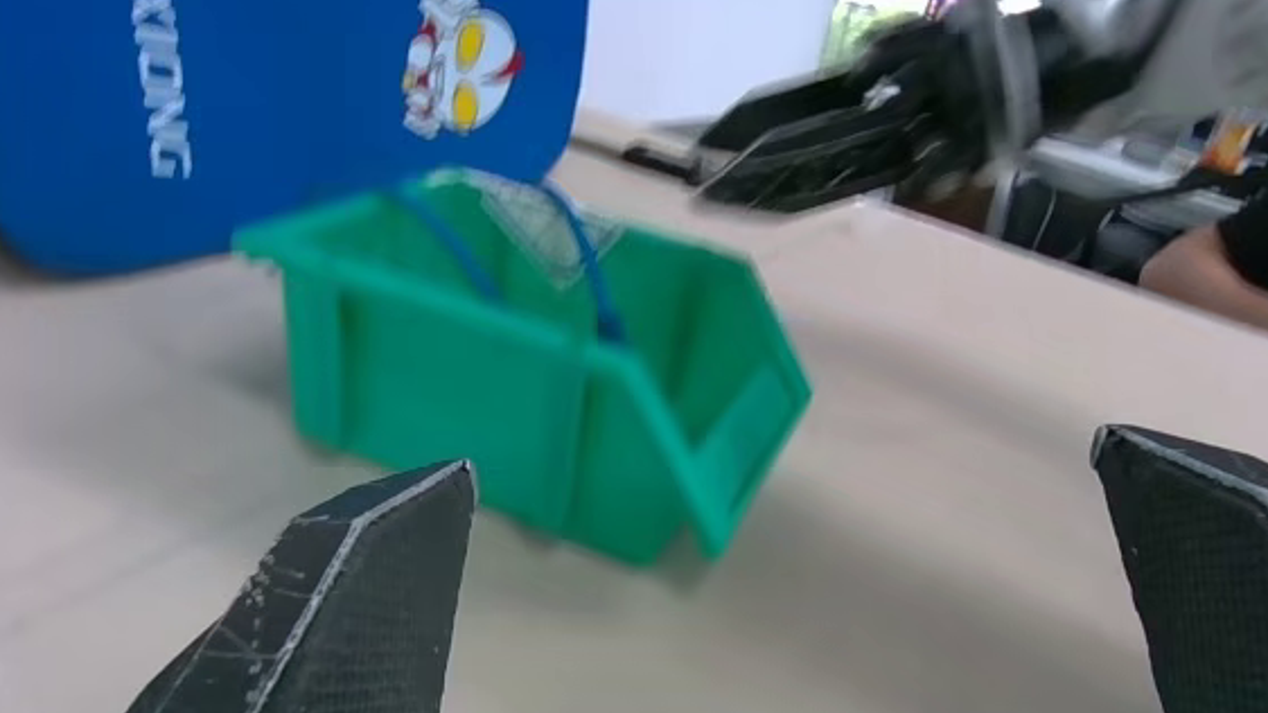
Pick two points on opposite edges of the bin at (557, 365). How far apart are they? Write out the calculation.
Physical size ≈ 16.9 cm
Opposite edges: (280, 270), (784, 444)
Size in pixels = √((784 - 280)² + (444 - 270)²) = 533 px
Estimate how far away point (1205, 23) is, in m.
0.28
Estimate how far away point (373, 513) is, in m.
0.07
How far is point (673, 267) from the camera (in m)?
0.33
